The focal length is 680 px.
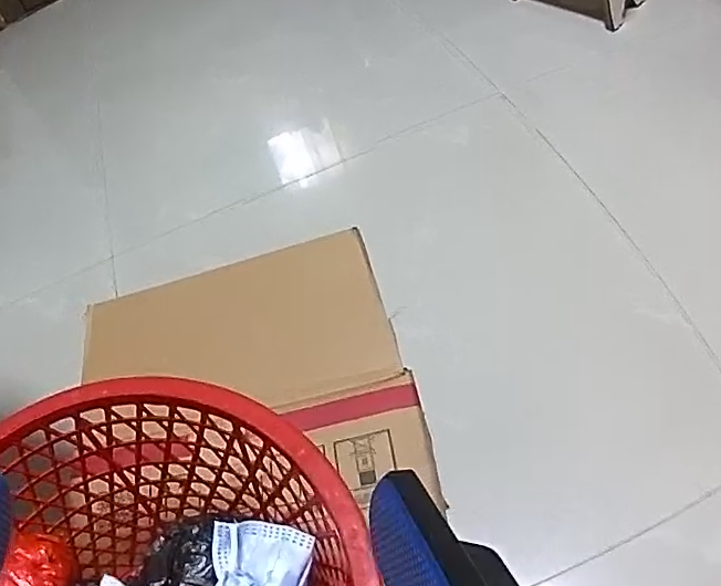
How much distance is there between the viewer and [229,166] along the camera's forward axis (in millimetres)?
1323

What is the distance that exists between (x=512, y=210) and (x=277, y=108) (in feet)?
1.937

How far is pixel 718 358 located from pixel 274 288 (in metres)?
0.670

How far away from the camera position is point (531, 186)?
110.7cm

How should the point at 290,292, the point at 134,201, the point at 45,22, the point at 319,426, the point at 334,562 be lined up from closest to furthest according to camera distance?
the point at 334,562
the point at 319,426
the point at 290,292
the point at 134,201
the point at 45,22

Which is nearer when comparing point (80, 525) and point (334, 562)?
point (334, 562)

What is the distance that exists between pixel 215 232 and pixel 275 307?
76.9 cm

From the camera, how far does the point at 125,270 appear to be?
120.5cm

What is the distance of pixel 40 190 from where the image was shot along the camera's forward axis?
4.734 ft

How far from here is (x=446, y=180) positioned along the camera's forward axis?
115.8 cm

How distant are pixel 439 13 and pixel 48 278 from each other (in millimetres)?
1059

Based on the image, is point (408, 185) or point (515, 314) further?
point (408, 185)

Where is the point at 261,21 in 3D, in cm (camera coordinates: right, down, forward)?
(-23.3, -71.3, 167.9)

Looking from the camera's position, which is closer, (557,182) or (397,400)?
(397,400)

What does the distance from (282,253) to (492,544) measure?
47.2cm

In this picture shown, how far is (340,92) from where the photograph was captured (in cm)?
139.2

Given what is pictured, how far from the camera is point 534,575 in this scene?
73.2 cm

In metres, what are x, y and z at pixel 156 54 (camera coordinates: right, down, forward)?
(-0.530, -0.654, 1.711)

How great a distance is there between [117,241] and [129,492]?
100.0 centimetres

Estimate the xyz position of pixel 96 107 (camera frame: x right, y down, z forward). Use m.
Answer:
(-0.663, -0.486, 1.614)

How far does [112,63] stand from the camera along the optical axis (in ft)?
5.756

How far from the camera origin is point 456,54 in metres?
1.384

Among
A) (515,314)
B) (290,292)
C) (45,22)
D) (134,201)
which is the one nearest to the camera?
(290,292)
